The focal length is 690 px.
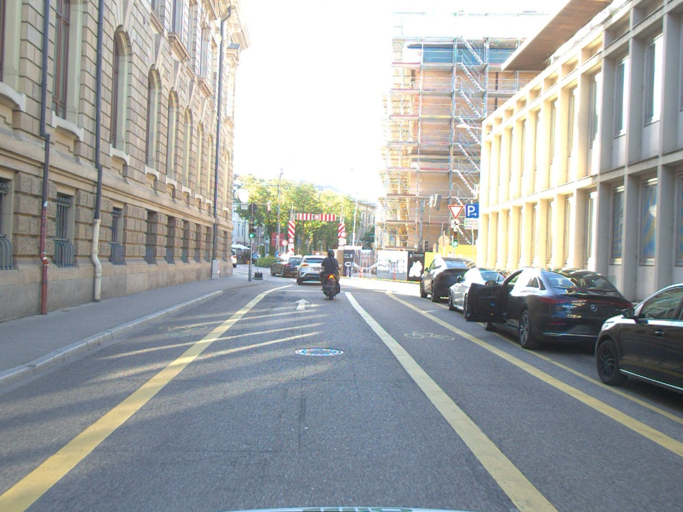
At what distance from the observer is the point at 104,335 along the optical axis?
11991mm

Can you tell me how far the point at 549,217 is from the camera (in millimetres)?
27314

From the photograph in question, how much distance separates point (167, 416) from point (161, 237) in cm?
1981

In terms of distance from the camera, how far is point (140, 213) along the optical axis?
877 inches

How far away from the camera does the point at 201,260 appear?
1374 inches

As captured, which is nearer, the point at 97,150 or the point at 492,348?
the point at 492,348

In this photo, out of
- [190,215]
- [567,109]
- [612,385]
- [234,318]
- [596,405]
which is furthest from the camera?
[190,215]

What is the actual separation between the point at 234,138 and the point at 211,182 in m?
5.63

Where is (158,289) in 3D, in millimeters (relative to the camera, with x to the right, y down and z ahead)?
(-6648, 1170, 24861)

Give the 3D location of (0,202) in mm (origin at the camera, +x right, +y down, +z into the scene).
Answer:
(-6423, -963, 12785)

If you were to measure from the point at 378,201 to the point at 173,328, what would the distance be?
45.4 metres

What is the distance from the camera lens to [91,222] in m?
17.4

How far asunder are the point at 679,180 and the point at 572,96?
342 inches

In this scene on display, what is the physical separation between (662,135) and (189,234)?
809 inches

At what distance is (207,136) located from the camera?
35.7 metres

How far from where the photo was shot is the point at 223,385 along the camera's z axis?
8.16 m

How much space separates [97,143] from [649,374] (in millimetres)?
14064

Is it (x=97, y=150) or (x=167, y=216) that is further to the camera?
(x=167, y=216)

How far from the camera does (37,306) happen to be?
13.9 meters

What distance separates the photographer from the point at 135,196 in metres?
21.4

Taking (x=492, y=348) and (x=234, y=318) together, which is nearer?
(x=492, y=348)

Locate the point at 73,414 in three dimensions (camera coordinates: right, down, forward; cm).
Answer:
(-263, 148, 669)

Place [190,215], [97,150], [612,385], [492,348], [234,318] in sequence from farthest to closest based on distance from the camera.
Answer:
[190,215] → [97,150] → [234,318] → [492,348] → [612,385]
